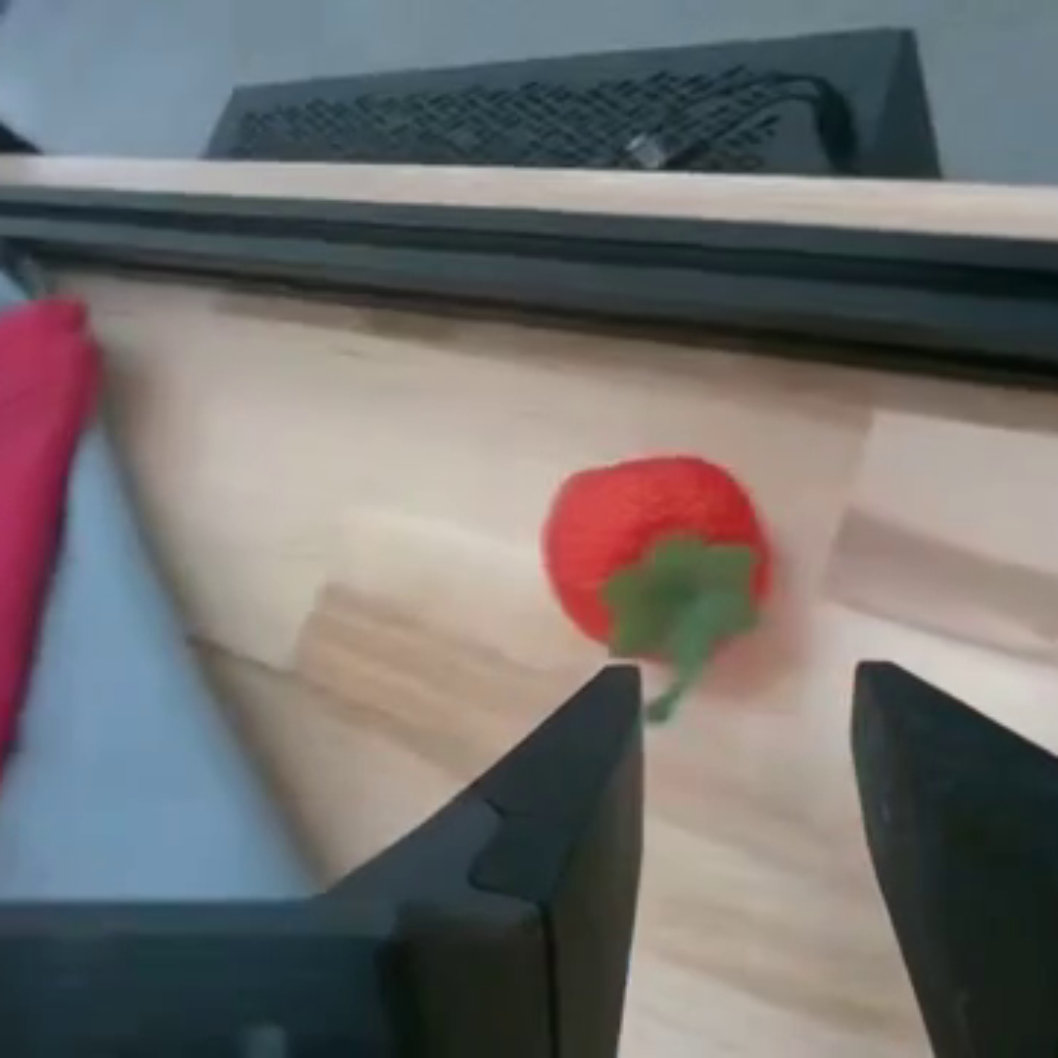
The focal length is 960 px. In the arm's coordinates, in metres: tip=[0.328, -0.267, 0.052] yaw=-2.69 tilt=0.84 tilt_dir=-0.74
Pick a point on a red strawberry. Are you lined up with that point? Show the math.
Red strawberry: pixel (656, 559)
Going straight down, the gripper lands at: (862, 777)
Error right in the image ≈ -0.025 m
Error up in the image ≈ 0.032 m
Image right, in the arm's axes = (cos(yaw), sin(yaw)) = (cos(-2.69), sin(-2.69)) = (-0.900, -0.436)
Image up, in the arm's axes = (-sin(yaw), cos(yaw)) = (0.436, -0.900)
Move = error right × image right + error up × image up = -0.025 × (-0.900, -0.436) + 0.032 × (0.436, -0.900) = (0.036, -0.018) m
Goal = tip + move = (0.328, -0.267) + (0.036, -0.018) = (0.364, -0.285) m
Distance to move = √(0.036² + (-0.018)²) = 0.040 m
Lined up (within 0.02 m)? 0.040 ≥ 0.02, so no
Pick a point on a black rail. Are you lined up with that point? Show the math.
Black rail: pixel (891, 280)
Going straight down, the gripper lands at: (862, 777)
Error right in the image ≈ 0.016 m
Error up in the image ≈ 0.086 m
Image right, in the arm's axes = (cos(yaw), sin(yaw)) = (cos(-2.69), sin(-2.69)) = (-0.900, -0.436)
Image up, in the arm's axes = (-sin(yaw), cos(yaw)) = (0.436, -0.900)
Move = error right × image right + error up × image up = 0.016 × (-0.900, -0.436) + 0.086 × (0.436, -0.900) = (0.023, -0.084) m
Goal = tip + move = (0.328, -0.267) + (0.023, -0.084) = (0.351, -0.351) m
Distance to move = √(0.023² + (-0.084)²) = 0.087 m
Lined up (within 0.02 m)? 0.087 ≥ 0.02, so no
